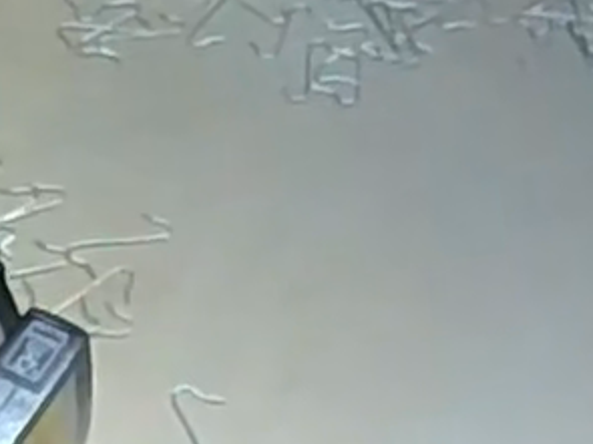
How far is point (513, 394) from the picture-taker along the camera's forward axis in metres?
0.422

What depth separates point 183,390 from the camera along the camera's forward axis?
0.419 meters

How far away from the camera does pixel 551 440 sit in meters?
0.409

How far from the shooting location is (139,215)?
467mm

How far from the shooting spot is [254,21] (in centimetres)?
54.1

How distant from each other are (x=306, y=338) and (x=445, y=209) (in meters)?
0.073

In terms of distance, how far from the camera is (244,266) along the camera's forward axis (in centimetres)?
45.6

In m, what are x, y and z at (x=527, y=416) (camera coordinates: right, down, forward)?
(0.068, 0.057, 0.415)

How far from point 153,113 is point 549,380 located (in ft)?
0.566

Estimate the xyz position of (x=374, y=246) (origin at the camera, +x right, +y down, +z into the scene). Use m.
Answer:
(0.026, 0.008, 0.464)

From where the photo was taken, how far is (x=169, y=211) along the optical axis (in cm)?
47.0

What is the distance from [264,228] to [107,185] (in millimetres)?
57

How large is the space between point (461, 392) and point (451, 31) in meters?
0.174

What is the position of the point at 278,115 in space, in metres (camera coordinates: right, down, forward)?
(-0.007, -0.039, 0.505)

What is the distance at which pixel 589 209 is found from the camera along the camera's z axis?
47.6cm

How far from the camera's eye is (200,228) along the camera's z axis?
0.465 metres

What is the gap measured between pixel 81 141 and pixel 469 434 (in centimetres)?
17.6
